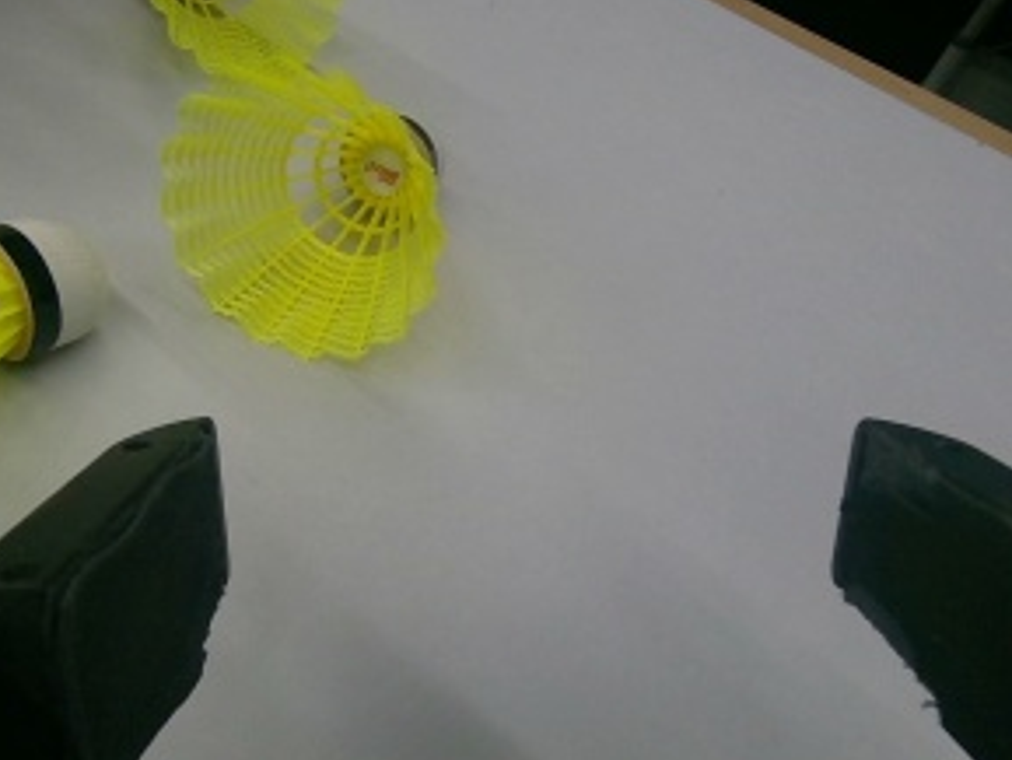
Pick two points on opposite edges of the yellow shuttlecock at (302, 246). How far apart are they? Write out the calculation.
Real size ~ 6.1 cm
Opposite edges: (302, 75), (302, 355)
Size in the image = 355 - 75 = 280 px
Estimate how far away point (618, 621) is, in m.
0.148
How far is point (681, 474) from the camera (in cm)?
17.7
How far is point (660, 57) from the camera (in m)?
0.337
